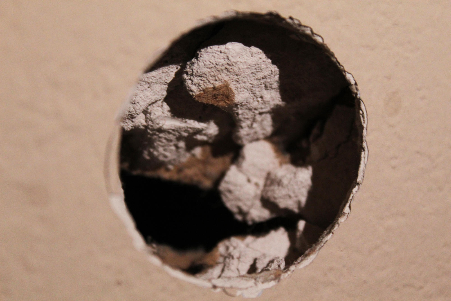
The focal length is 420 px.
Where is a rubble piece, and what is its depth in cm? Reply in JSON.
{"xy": [237, 86], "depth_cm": 10.5}
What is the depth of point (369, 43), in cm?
8.9
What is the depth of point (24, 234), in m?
0.072
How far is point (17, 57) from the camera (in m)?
0.070
